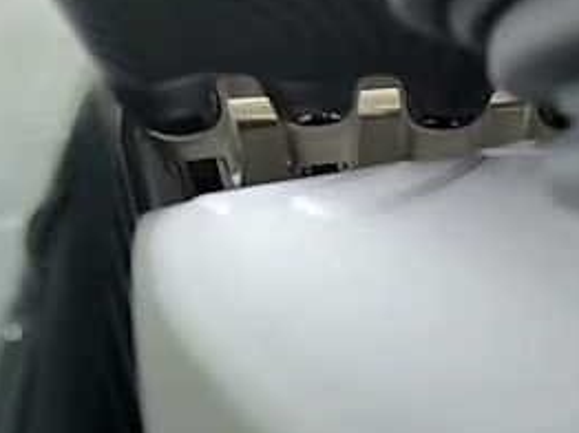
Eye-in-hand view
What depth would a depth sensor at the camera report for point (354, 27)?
85 mm
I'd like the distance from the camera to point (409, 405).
71 mm
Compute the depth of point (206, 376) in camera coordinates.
77 mm
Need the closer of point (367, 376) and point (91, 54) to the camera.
Point (367, 376)
